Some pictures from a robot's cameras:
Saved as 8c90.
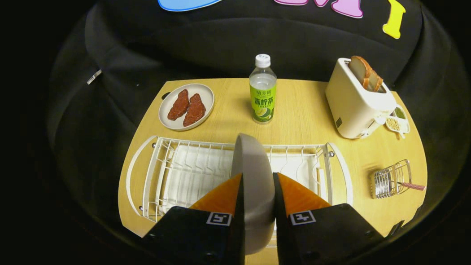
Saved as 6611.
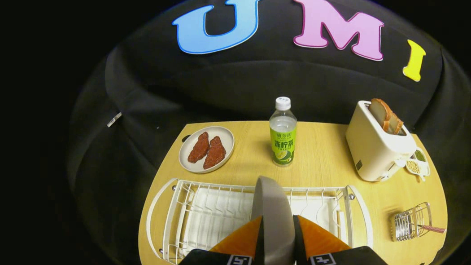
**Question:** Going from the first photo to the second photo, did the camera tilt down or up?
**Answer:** up

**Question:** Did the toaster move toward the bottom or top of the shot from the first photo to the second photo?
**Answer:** bottom

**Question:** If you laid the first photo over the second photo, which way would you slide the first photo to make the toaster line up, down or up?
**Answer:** down

